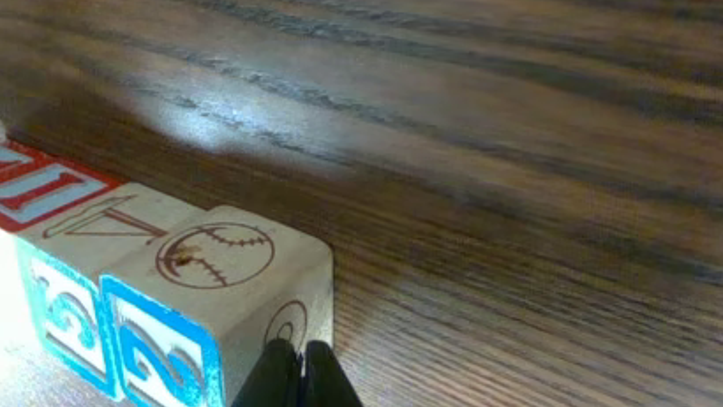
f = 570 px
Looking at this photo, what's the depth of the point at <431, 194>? 9.2 centimetres
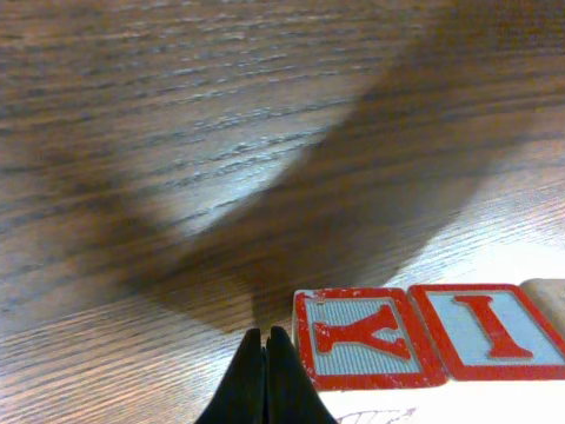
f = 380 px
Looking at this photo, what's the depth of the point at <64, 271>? 6.9 centimetres
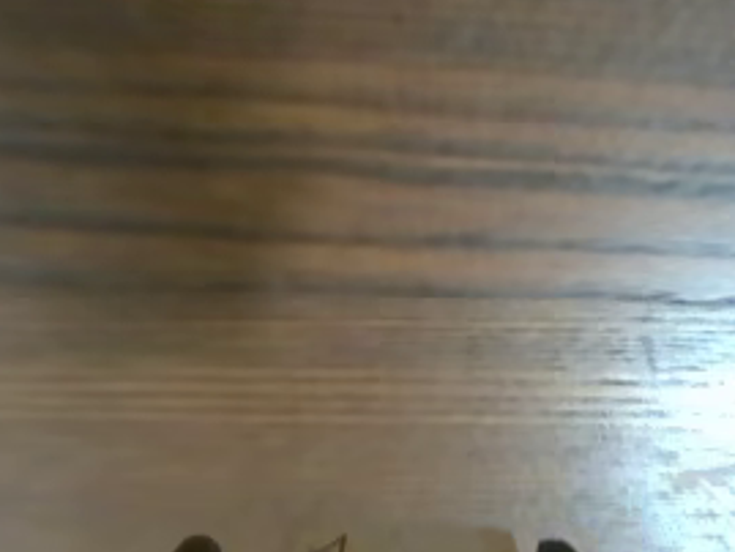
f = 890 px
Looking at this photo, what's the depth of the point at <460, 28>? 12.9 centimetres
